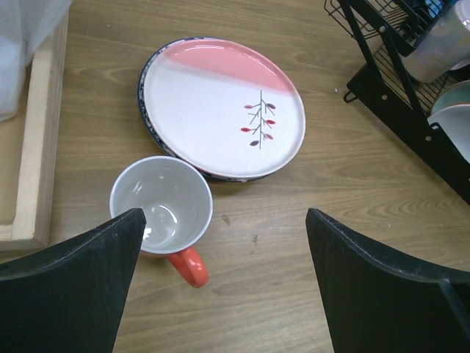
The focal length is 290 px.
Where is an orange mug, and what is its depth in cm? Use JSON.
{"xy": [162, 185], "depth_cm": 27.7}
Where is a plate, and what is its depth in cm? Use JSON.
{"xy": [221, 108], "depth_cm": 35.8}
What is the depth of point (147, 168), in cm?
24.8
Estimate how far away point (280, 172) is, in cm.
40.5
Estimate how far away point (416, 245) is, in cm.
44.5
